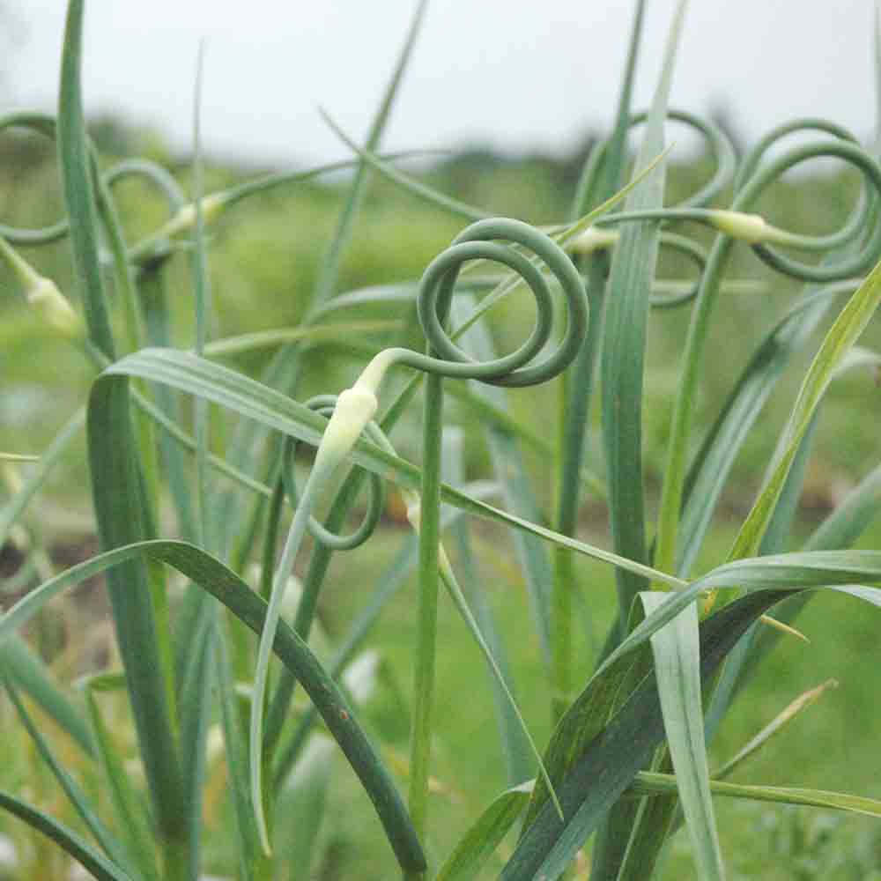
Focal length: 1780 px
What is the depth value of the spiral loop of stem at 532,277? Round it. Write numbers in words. Twenty-four inches.
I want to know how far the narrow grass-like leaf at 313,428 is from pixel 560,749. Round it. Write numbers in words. Seven inches.
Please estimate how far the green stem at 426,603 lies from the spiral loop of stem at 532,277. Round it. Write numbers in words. Six inches.
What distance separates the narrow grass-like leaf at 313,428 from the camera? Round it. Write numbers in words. Twenty-six inches.
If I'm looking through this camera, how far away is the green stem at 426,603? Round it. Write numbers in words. Twenty-seven inches.
